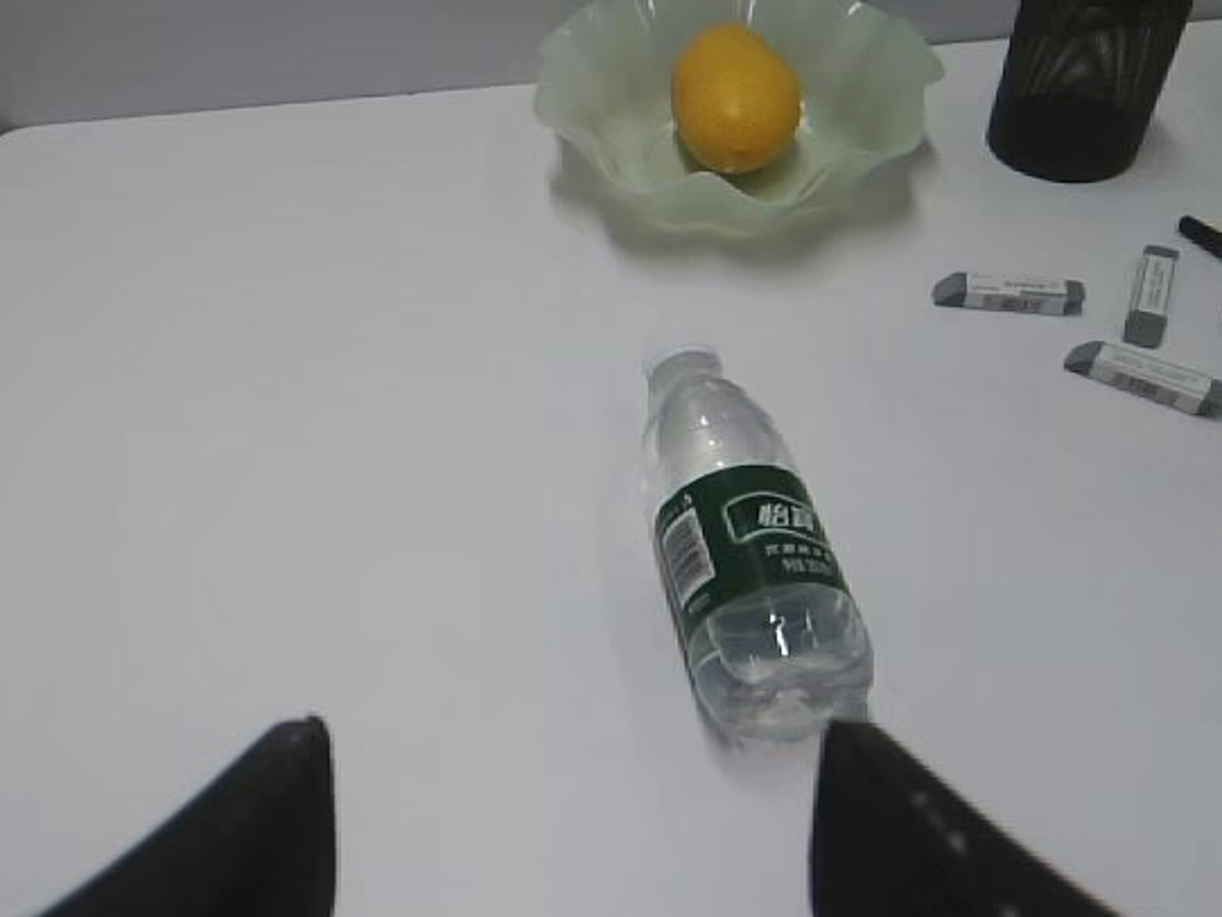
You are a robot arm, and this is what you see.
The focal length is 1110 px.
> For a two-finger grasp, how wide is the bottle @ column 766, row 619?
That'd be about 0.058 m.
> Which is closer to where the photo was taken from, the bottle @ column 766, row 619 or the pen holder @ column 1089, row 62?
The bottle is nearer.
